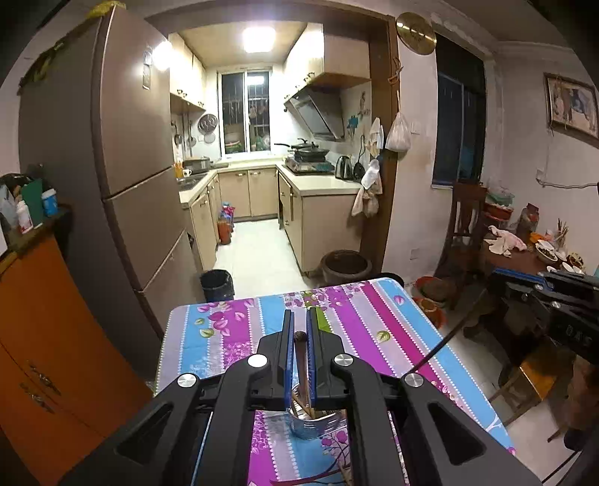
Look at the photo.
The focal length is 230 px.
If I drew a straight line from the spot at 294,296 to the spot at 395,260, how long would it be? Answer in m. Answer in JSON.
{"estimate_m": 1.28}
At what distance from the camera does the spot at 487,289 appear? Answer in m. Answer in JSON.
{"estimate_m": 0.13}
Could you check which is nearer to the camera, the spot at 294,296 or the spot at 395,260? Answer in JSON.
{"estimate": "spot at 294,296"}
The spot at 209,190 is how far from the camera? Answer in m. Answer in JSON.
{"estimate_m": 2.15}
